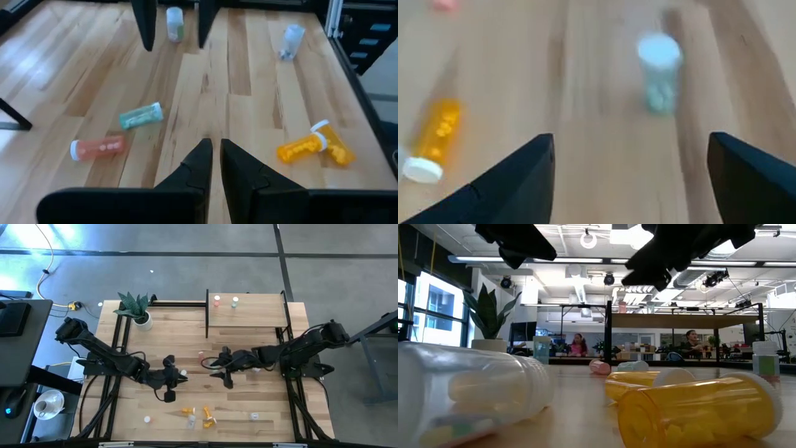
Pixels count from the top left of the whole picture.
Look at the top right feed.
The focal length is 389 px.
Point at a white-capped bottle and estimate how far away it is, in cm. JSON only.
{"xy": [657, 72], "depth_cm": 25.8}
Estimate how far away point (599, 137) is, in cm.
29.0
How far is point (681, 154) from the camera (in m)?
0.271
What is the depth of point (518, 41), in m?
0.369
